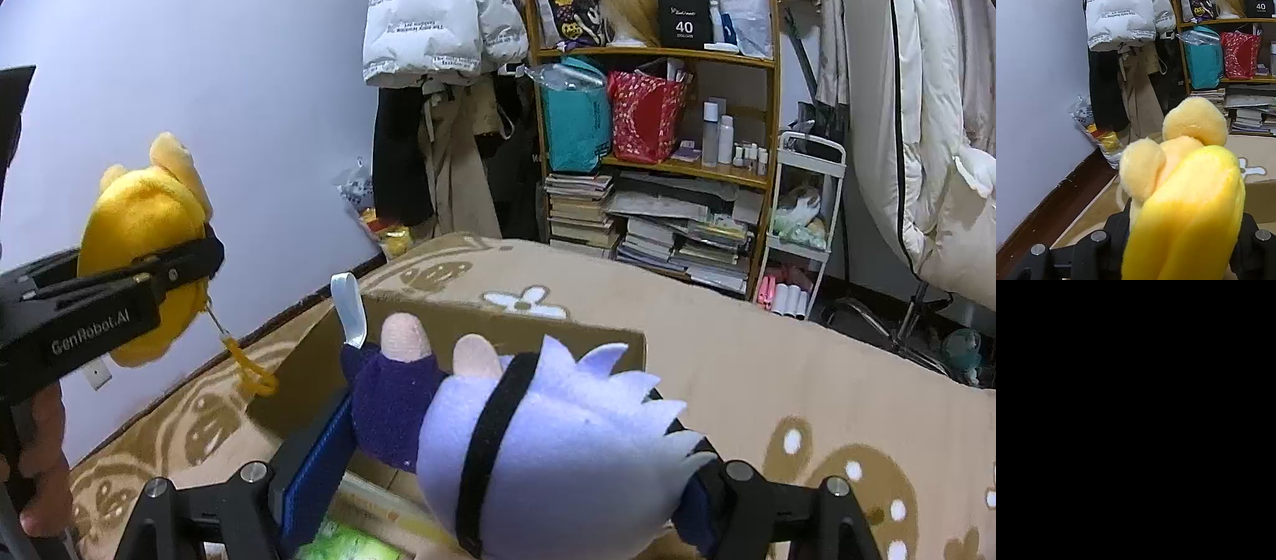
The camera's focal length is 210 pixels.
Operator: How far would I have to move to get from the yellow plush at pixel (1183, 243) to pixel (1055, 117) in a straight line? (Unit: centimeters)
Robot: Somewhere around 119.8 centimetres.
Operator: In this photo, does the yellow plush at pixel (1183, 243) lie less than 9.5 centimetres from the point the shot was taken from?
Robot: Yes.
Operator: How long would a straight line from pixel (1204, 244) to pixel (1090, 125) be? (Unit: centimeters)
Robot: It's about 117.1 centimetres.
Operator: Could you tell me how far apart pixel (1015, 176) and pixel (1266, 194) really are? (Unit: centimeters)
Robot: The distance is about 111.4 centimetres.
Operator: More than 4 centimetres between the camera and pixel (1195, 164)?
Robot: Yes.
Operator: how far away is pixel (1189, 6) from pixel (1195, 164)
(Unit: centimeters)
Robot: roughly 108.5 centimetres
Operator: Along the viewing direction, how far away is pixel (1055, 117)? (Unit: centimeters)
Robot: Roughly 114.2 centimetres from the viewpoint.
